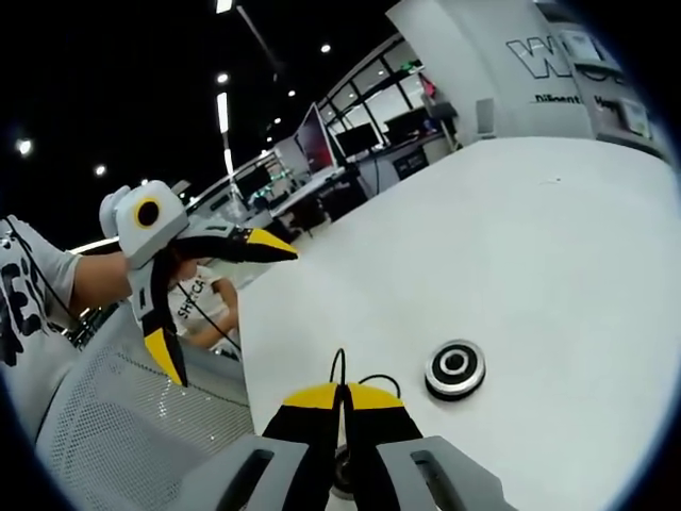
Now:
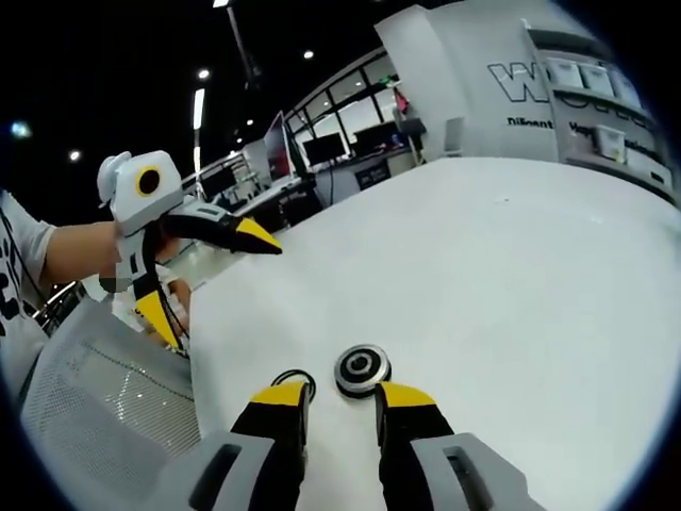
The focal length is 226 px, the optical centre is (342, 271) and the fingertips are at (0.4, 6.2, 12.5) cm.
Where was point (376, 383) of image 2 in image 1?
[474, 382]
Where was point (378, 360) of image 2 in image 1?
[474, 358]
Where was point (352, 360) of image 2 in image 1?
[446, 358]
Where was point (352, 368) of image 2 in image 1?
[447, 368]
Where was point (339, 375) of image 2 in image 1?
[431, 375]
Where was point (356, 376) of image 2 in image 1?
[452, 376]
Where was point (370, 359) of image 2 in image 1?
[467, 357]
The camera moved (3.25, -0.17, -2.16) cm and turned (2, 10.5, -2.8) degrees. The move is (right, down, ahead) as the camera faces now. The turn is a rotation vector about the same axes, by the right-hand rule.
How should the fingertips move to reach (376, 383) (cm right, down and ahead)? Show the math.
Same point in image 1: (474, 382)
Lens distortion: too large to triangulate
Depth by eye ≈ 14.1 cm
Right of the camera ≈ 2.3 cm
Down from the camera ≈ 7.7 cm
From the fingertips = (right, down, depth) − fingertips = (2.3, 7.7, 14.1) − (0.4, 6.2, 12.5) = (1.9, 1.5, 1.6) cm
Would the fingertips close on that exact spot? no
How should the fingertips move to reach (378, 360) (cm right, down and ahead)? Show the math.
Same point in image 1: (474, 358)
Lens distortion: too large to triangulate
Depth by eye ≈ 15.4 cm
Right of the camera ≈ 2.6 cm
Down from the camera ≈ 6.5 cm
From the fingertips = (right, down, depth) − fingertips = (2.6, 6.5, 15.4) − (0.4, 6.2, 12.5) = (2.2, 0.3, 2.9) cm
Would the fingertips close on that exact spot? no
